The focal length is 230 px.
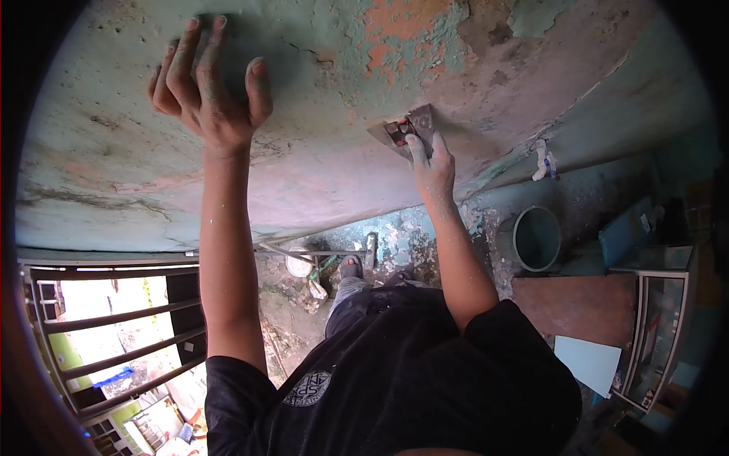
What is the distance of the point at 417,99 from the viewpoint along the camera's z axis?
265mm

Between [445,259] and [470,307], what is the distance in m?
0.098

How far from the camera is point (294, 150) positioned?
0.333 meters

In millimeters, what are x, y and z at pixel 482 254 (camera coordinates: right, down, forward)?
(703, 207, 1377)

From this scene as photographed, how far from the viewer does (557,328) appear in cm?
100.0

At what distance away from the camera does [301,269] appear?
1.364 meters

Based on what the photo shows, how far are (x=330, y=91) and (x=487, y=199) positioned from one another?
141.8 cm

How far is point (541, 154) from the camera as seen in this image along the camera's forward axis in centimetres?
46.6

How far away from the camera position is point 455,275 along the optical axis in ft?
1.189

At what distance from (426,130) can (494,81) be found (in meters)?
0.125

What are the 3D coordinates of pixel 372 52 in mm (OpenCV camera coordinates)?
(-1, -153, 170)

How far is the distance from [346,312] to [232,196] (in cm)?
44.8

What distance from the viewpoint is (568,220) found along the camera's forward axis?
1.350 meters

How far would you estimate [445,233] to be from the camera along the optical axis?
1.175 ft

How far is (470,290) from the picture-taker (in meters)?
0.356

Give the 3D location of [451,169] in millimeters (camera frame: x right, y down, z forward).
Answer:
(118, -79, 333)
